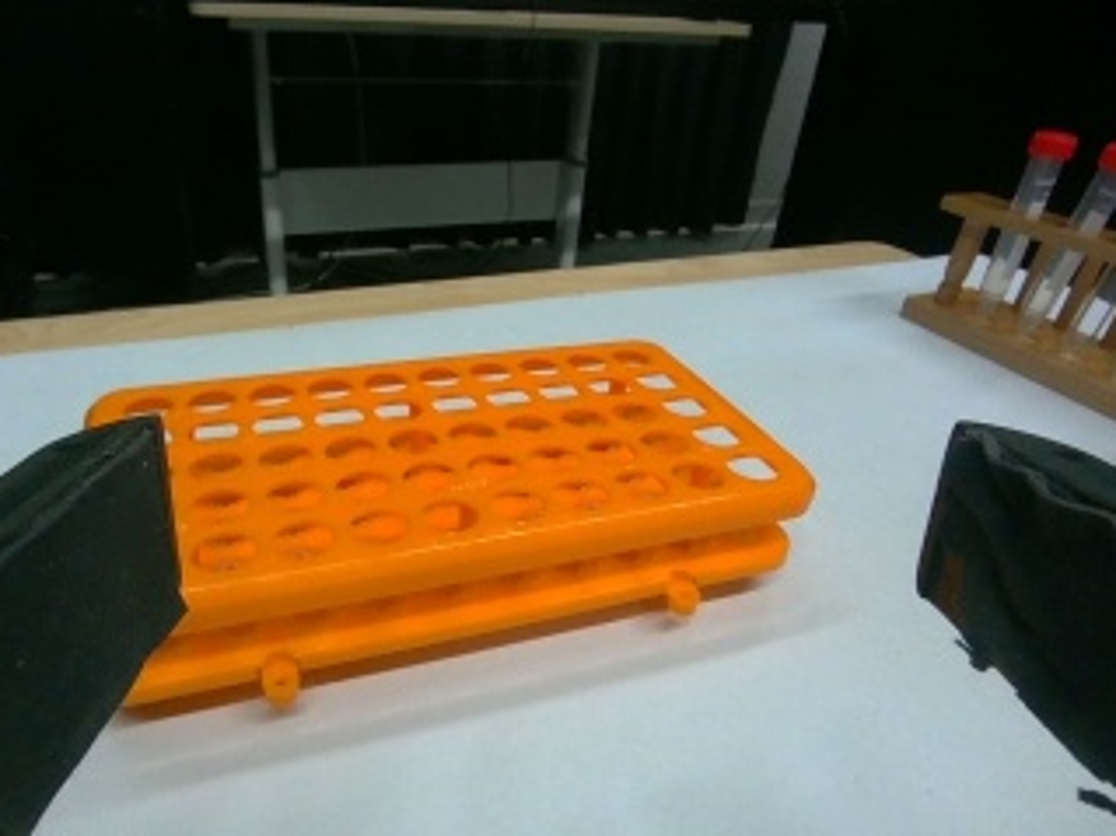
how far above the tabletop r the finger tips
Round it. The tool tip's height over the tabletop is 13cm.
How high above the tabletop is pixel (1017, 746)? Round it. Pixel (1017, 746) is 0cm above the tabletop.
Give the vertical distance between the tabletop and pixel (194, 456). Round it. Pixel (194, 456) is 5cm above the tabletop.
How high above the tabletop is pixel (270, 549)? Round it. Relative to the tabletop, the height of pixel (270, 549) is 5cm.
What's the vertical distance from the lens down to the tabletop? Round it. The camera is 20cm above the tabletop.
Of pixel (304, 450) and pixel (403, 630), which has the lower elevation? The one that's lower is pixel (403, 630).
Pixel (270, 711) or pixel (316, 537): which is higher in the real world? Of pixel (270, 711) and pixel (316, 537), pixel (316, 537) is higher.
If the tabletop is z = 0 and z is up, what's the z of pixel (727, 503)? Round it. Pixel (727, 503) is 5cm above the tabletop.
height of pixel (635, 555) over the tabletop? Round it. Measured up from the tabletop, pixel (635, 555) is at 3cm.
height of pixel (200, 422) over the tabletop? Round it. Measured up from the tabletop, pixel (200, 422) is at 5cm.
